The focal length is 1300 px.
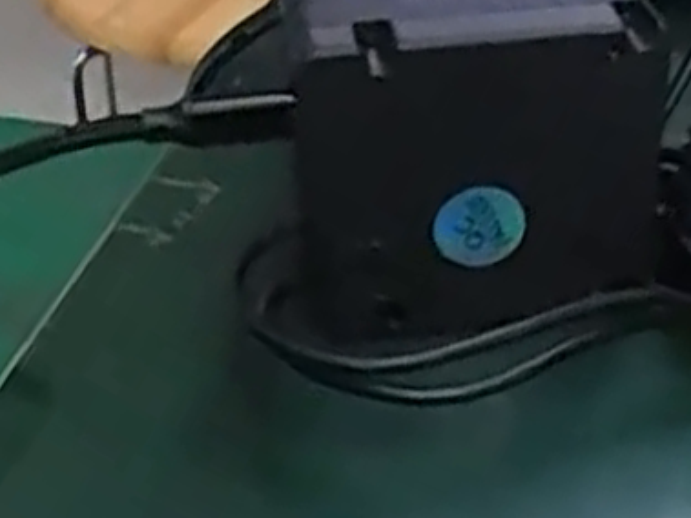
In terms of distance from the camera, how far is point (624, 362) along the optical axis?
265 millimetres

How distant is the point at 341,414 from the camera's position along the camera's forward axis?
27.5cm

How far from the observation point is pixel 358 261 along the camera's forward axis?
0.286m

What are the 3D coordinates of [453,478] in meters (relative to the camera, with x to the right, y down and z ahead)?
(0.021, 0.044, 0.258)

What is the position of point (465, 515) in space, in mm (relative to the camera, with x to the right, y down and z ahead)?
(23, 49, 249)

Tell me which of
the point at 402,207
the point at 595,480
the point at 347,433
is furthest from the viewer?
the point at 402,207

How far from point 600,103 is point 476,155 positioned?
0.031 meters

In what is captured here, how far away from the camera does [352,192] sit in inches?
11.92

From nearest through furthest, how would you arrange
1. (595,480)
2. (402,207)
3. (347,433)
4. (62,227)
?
1. (595,480)
2. (347,433)
3. (402,207)
4. (62,227)

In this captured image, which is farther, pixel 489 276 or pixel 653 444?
pixel 489 276

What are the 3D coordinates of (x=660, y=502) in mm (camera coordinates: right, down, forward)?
(61, 47, 247)

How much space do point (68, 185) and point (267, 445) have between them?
401 mm

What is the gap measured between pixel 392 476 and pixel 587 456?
1.55 inches

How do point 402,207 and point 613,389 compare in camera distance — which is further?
point 402,207

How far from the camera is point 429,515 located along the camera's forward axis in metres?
0.252

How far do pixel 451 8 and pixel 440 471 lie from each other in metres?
0.096

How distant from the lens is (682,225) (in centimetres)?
27.2

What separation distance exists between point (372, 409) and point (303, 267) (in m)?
0.038

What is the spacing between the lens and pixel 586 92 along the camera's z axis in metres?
0.267

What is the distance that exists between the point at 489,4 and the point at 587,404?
0.280ft

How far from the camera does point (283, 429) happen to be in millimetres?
281

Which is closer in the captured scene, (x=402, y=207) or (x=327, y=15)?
(x=327, y=15)

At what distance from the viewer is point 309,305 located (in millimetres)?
291
